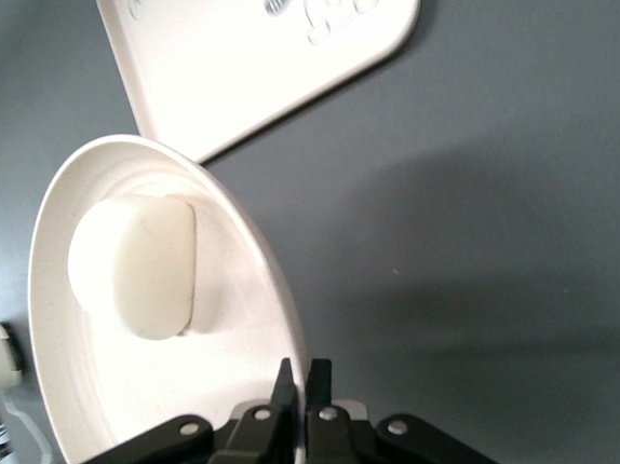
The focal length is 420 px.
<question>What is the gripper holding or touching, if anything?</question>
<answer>The rim of a white bowl</answer>
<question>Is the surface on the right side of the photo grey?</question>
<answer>Yes</answer>
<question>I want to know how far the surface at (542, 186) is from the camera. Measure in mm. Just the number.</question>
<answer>231</answer>
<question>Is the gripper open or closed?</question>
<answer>Nearly closed</answer>
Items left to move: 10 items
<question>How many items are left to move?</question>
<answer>10 items</answer>
